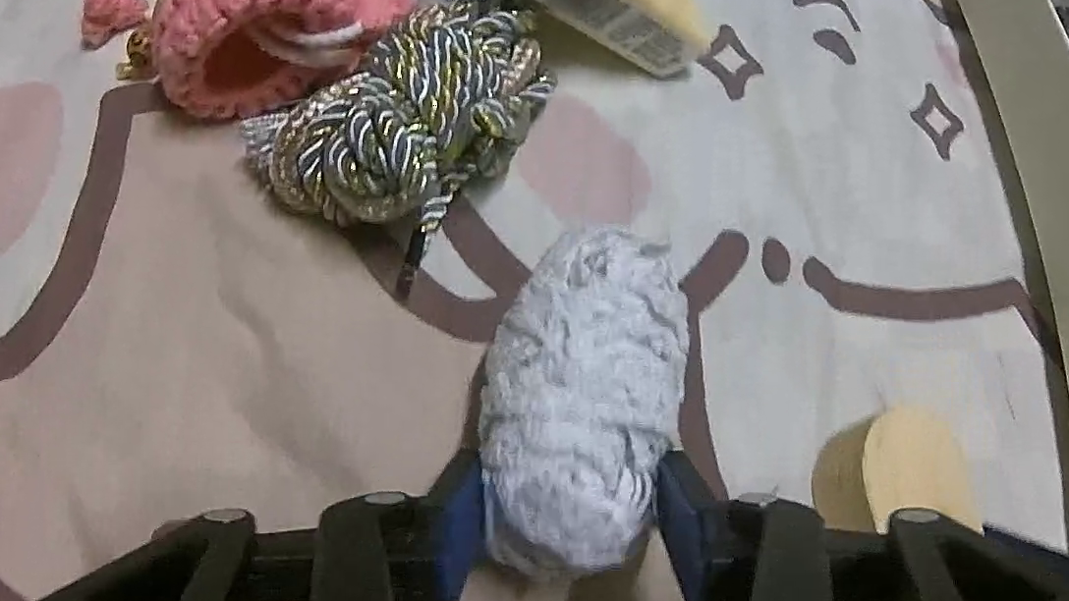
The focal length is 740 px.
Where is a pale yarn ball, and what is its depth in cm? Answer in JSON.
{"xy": [585, 397], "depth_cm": 14.1}
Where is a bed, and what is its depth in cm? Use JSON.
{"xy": [84, 367], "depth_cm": 15.0}
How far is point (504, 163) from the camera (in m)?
0.203
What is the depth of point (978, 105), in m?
0.285
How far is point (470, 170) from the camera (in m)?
0.192
